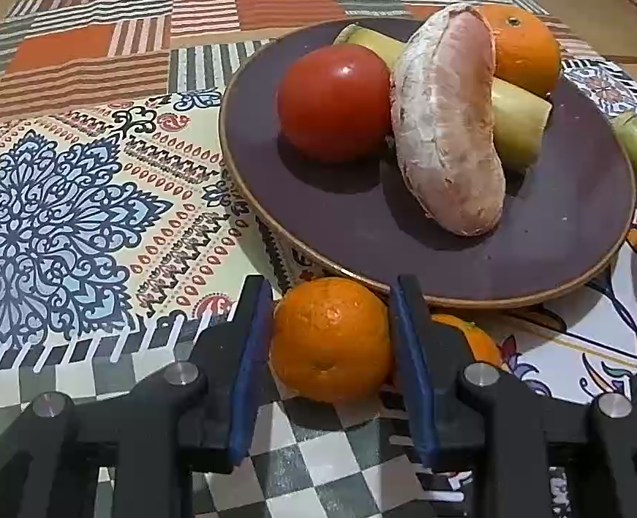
**Question:** Distance from camera to the small orange at (331, 339): does it exceed 70 millimeters?
**Answer:** Yes

**Question:** The surface at (521, 37) and the surface at (382, 381): which one is nearer to the camera?
**Answer:** The surface at (382, 381)

**Question:** Camera-to-surface at (400, 501) range, in mm?
**Answer:** About 120 millimeters

**Question:** How far into the scene is the surface at (74, 112), counting from the camera, in mm?
**Answer:** About 214 millimeters

**Question:** From where this photo was taken, how far away is the surface at (124, 85), in mm?
**Answer:** About 516 millimeters

